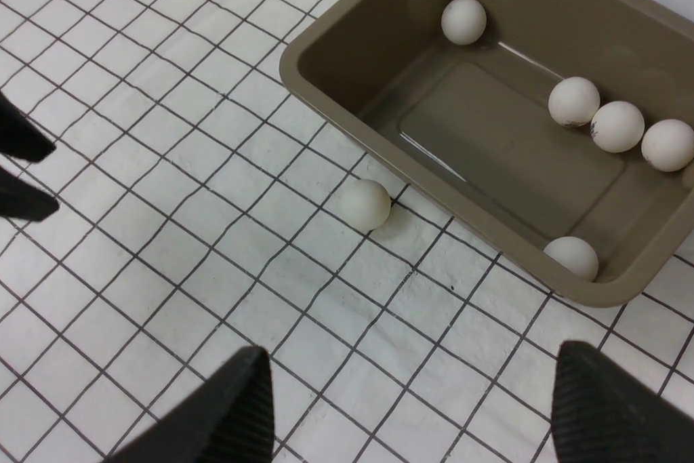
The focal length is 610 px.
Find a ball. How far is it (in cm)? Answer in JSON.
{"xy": [575, 97], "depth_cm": 49.0}
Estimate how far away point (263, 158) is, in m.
0.52
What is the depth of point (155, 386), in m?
0.45
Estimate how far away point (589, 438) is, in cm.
10.0
